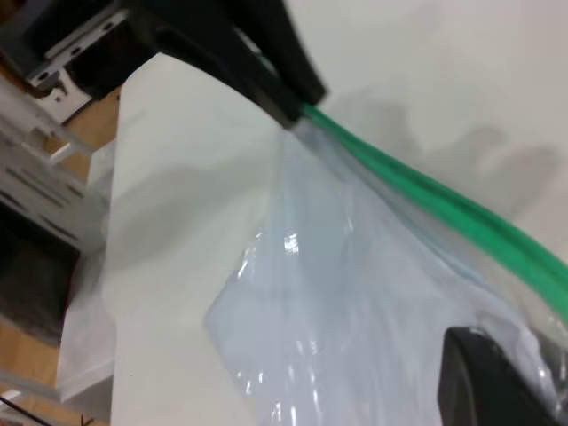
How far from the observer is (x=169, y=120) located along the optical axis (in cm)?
58.4

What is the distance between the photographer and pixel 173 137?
0.563m

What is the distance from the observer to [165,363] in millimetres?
406

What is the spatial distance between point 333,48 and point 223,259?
21.3cm

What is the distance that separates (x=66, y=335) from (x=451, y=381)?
4.461 ft

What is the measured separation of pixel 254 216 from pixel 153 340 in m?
0.125

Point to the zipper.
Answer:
[444,209]

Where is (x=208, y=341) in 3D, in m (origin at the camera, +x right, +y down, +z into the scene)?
(-0.052, 0.090, 0.393)

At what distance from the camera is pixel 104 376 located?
44.62 inches

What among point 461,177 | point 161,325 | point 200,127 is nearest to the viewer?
point 461,177

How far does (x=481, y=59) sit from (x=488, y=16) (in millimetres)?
42

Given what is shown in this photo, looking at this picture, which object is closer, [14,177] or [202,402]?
[202,402]

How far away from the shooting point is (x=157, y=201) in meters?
0.521

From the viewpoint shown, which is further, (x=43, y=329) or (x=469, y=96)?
(x=43, y=329)

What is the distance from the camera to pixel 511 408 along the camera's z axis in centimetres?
9.1

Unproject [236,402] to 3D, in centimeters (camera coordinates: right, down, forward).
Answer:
(-2.8, 12.0, 35.1)

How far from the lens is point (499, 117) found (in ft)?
1.128

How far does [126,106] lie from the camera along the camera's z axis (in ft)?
2.162
